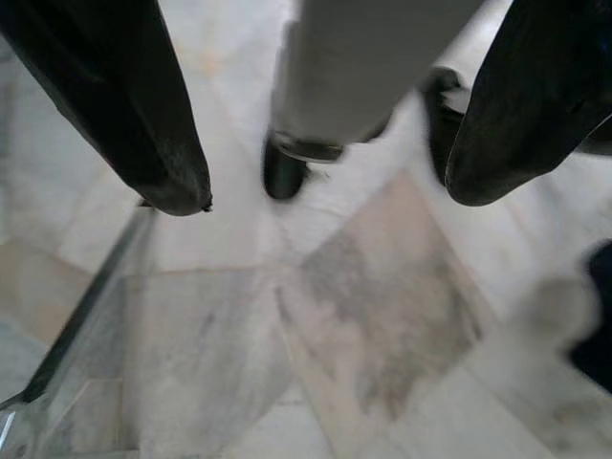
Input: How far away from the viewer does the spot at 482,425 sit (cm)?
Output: 62.5 cm
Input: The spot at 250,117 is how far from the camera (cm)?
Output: 58.6 cm
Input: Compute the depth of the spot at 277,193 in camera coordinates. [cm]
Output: 57.3 cm
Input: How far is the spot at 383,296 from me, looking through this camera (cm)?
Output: 60.9 cm
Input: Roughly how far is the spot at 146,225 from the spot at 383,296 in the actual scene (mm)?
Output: 383 mm
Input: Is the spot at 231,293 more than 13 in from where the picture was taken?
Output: yes
